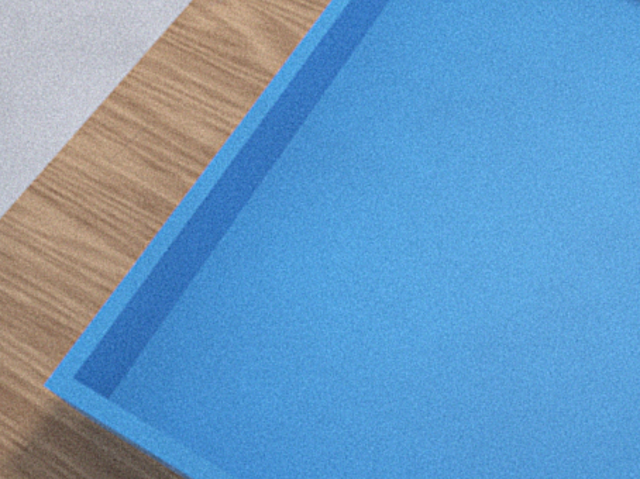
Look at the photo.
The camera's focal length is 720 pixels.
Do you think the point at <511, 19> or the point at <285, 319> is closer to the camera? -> The point at <285, 319>
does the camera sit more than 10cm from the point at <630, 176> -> Yes
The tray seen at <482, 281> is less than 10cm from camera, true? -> No
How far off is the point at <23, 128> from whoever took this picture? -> Around 23.9cm
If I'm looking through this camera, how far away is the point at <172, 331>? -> Around 20.2cm
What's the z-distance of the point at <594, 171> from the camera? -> Around 22.4cm
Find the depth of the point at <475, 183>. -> Around 22.2cm
